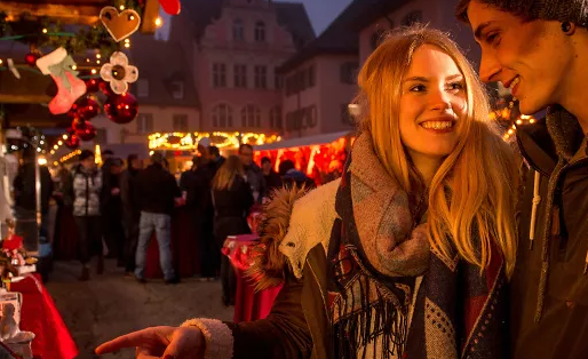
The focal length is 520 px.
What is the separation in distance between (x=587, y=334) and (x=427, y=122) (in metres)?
0.71

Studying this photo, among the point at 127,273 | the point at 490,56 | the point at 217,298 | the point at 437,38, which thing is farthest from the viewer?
the point at 127,273

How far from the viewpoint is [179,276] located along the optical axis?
8.91m

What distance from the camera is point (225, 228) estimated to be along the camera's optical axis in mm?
7973

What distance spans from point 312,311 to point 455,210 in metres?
0.52

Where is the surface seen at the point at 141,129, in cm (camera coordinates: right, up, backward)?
(-1077, 351, -3618)

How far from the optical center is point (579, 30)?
49.8 inches

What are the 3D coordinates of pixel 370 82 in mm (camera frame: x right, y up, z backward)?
(247, 317, -1734)

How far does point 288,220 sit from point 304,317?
1.04ft

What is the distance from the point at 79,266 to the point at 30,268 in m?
6.61

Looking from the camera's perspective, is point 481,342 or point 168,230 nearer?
point 481,342

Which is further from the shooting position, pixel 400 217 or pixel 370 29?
pixel 370 29

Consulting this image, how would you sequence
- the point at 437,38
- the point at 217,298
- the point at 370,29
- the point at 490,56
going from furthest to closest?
the point at 370,29, the point at 217,298, the point at 437,38, the point at 490,56

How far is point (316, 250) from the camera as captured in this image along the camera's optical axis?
5.43 ft

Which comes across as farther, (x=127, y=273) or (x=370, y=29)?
(x=370, y=29)

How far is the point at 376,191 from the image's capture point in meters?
1.59

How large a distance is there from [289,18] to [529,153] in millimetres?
45764

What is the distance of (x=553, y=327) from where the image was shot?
1.24 m

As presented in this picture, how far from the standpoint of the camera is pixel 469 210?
1.51m

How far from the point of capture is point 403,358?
148cm

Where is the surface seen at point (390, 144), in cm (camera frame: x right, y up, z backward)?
(31, 11, -170)

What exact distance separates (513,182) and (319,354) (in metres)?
0.80

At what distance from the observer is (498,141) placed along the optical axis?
171 cm
